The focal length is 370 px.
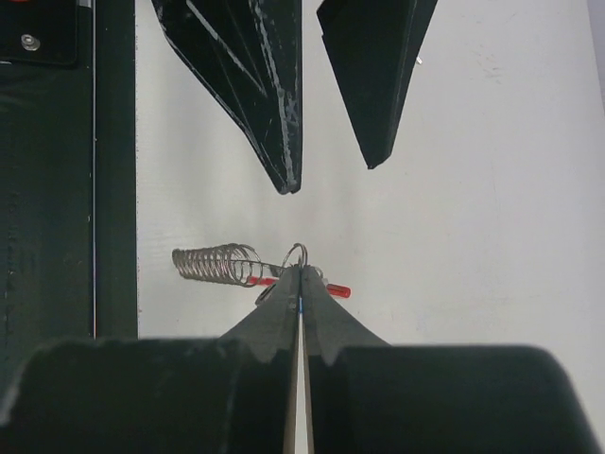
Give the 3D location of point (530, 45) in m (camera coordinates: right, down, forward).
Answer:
(0.345, -0.282, 0.554)

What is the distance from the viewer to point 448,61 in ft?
1.62

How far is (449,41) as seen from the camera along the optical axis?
0.50 metres

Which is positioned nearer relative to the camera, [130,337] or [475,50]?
[130,337]

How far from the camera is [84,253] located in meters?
0.32

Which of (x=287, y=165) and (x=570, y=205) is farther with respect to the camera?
(x=570, y=205)

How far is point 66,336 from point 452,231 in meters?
0.43

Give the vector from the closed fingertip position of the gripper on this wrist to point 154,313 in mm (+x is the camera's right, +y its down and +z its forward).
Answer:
(-136, 58, 189)

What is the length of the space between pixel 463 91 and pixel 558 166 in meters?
0.19

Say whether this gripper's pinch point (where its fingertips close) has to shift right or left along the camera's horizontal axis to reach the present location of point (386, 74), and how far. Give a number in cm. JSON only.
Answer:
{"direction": "right", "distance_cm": 3.4}

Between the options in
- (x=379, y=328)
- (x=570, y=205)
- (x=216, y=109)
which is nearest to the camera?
(x=216, y=109)

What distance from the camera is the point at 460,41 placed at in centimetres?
50.8

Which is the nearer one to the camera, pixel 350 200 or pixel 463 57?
pixel 350 200

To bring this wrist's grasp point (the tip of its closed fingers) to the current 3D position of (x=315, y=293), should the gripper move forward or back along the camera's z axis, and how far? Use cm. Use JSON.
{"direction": "back", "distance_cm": 3.9}

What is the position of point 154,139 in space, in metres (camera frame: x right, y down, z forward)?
(-0.145, -0.090, 0.357)

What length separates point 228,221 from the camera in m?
0.37

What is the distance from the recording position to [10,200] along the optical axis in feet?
1.01

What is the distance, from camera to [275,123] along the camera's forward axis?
0.12m

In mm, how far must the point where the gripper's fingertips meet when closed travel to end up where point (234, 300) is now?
230

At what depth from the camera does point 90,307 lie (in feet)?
1.05

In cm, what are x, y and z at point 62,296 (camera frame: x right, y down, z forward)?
(-20.6, 5.5, 31.3)

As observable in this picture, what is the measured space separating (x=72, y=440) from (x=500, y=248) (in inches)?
21.13

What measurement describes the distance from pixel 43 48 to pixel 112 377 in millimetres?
406

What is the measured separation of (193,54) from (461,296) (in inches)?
16.72

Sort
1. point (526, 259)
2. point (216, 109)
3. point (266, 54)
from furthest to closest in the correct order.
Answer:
point (526, 259), point (216, 109), point (266, 54)

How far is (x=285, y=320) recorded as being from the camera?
90mm

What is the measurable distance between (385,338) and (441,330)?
0.259 feet
